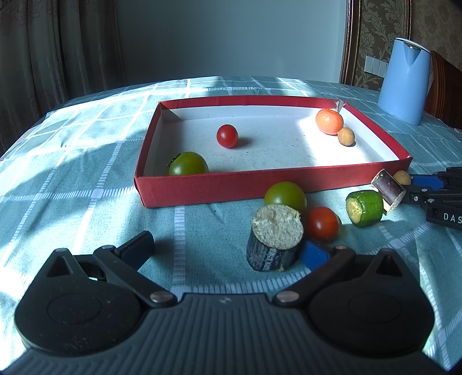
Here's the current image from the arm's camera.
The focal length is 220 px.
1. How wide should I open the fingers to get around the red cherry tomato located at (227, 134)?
2.5 centimetres
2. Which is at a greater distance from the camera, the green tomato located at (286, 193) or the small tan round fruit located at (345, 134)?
The small tan round fruit
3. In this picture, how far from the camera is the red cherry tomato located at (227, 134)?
24.0 centimetres
